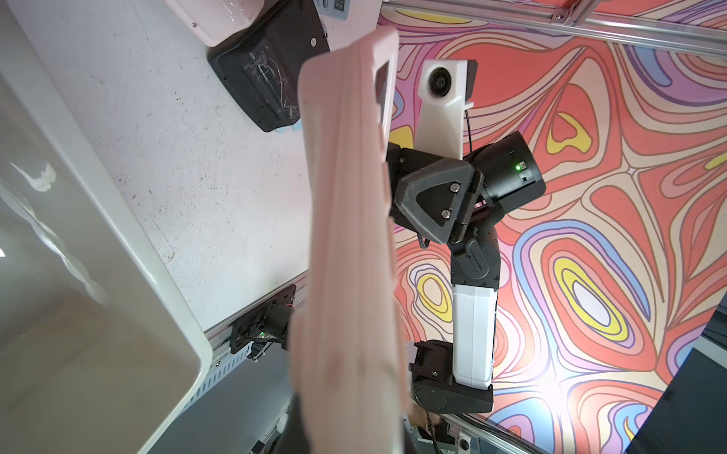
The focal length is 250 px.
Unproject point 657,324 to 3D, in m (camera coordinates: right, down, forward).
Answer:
(0.698, 0.226, 0.604)

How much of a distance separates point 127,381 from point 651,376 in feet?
3.343

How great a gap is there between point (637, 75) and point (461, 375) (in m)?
0.728

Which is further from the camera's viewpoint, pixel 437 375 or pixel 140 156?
pixel 437 375

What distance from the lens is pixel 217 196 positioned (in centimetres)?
35.3

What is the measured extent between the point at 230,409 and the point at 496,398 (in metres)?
0.716

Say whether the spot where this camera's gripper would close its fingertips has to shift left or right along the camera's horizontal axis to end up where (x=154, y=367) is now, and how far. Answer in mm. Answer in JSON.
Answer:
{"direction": "left", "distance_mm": 191}

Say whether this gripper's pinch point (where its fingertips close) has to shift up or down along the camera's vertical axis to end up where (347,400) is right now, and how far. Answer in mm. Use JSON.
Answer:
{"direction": "up", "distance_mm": 17}

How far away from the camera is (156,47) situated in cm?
23.7

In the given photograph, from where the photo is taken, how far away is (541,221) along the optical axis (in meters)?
0.655

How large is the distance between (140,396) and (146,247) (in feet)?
0.529

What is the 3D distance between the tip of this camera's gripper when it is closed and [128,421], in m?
0.237

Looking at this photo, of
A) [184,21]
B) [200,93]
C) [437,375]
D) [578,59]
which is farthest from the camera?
[578,59]

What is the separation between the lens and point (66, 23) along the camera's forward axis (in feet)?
0.601

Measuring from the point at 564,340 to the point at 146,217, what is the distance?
907mm

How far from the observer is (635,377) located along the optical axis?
24.89 inches

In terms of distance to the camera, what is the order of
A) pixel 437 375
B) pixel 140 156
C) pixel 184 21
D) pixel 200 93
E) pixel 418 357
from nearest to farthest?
pixel 184 21
pixel 140 156
pixel 200 93
pixel 437 375
pixel 418 357

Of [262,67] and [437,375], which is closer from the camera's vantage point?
[262,67]

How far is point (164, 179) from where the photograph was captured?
0.921 feet

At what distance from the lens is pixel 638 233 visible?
0.595 meters

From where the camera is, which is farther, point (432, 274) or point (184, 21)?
point (432, 274)

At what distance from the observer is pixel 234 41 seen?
280 mm

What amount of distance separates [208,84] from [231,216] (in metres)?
0.171

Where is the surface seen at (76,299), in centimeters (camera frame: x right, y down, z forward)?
(-24.5, 6.1, 21.6)

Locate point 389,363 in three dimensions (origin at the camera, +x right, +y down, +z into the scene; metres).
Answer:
(0.005, 0.029, 0.056)

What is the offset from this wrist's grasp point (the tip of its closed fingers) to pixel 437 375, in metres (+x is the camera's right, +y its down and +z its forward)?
(0.121, 0.187, 0.328)

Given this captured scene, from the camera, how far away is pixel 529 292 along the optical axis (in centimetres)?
68.1
